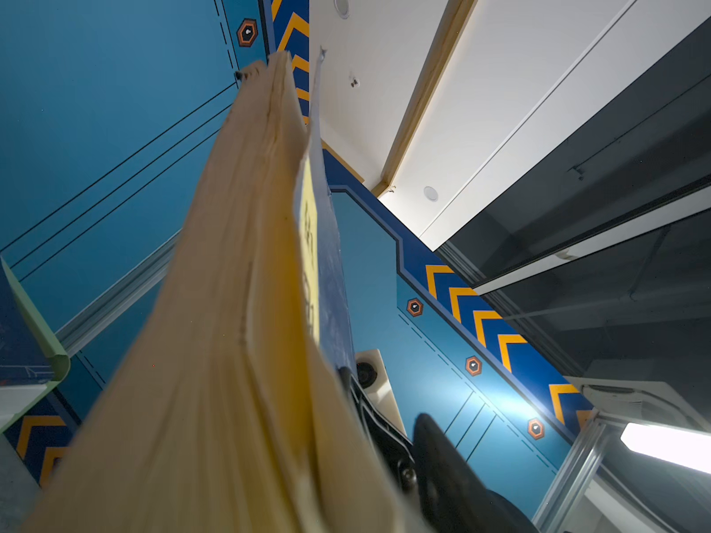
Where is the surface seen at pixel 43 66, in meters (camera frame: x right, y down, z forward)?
(-0.362, -0.217, 0.319)

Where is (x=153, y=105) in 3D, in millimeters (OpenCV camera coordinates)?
(-323, -242, 453)

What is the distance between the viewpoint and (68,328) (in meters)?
0.625

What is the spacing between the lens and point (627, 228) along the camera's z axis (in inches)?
60.49

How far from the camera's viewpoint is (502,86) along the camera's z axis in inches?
58.62

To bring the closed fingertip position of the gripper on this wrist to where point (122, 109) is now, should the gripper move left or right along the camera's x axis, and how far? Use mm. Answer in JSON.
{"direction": "left", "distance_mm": 341}

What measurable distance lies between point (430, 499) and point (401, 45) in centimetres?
203.9

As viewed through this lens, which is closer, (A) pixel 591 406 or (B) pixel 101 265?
(B) pixel 101 265

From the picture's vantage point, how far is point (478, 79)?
1.548 m

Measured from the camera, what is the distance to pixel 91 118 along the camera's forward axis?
39.6cm

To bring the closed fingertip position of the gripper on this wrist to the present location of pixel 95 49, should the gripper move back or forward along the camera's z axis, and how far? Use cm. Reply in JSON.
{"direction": "forward", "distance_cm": 25.2}

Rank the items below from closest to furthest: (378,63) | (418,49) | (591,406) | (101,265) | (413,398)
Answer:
(101,265) < (413,398) < (591,406) < (418,49) < (378,63)

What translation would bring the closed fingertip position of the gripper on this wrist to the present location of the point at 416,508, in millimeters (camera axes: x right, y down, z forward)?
(33, 48, 37)

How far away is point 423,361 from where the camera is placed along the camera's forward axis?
75.3cm

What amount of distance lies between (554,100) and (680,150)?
1.247 metres

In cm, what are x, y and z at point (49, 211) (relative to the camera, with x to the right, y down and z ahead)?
(-48.0, -8.1, 43.7)

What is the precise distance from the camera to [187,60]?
44.8cm

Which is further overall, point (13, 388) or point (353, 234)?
point (353, 234)

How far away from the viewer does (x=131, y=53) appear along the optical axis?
1.249 ft

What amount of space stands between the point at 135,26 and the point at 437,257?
0.739 metres

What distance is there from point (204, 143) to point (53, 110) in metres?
0.254

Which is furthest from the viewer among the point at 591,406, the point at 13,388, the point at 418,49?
the point at 418,49

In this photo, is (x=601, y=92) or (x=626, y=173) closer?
(x=601, y=92)

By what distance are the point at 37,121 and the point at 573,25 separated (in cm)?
163.0

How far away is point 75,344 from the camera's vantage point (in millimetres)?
630

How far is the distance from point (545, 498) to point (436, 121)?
70.32 inches

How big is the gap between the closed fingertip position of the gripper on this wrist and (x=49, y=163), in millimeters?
549
